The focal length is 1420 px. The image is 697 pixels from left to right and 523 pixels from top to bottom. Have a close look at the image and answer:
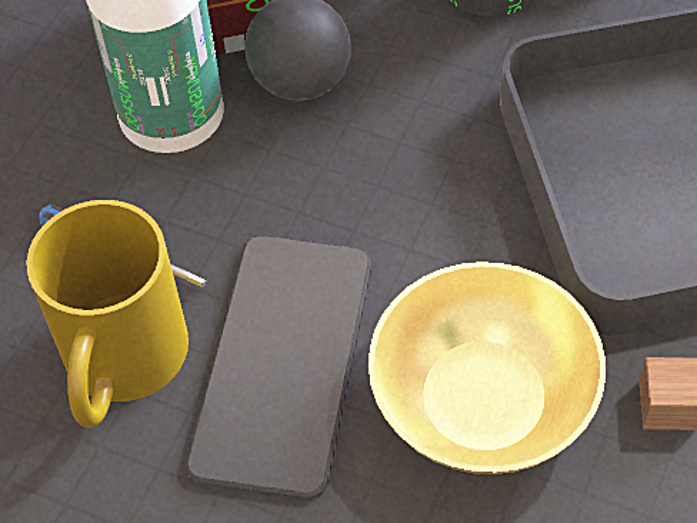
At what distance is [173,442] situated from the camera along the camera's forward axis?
0.786 m

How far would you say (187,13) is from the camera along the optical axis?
2.641 feet

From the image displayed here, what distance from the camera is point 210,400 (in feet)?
2.591

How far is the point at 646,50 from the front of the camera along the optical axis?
915 millimetres

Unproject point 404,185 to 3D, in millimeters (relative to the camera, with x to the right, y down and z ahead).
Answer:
(35, -47, 875)

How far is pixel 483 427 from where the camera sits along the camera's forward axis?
779 millimetres

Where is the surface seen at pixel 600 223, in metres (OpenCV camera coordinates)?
(0.153, -0.023, 0.850)

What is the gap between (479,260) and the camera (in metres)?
0.843

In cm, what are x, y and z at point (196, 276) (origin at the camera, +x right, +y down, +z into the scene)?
(-8.8, 0.9, 83.2)

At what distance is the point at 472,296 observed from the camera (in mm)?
802

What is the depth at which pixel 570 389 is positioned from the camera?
776 millimetres

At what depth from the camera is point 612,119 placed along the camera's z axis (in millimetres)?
893

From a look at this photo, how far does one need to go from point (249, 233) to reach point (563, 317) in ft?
0.656
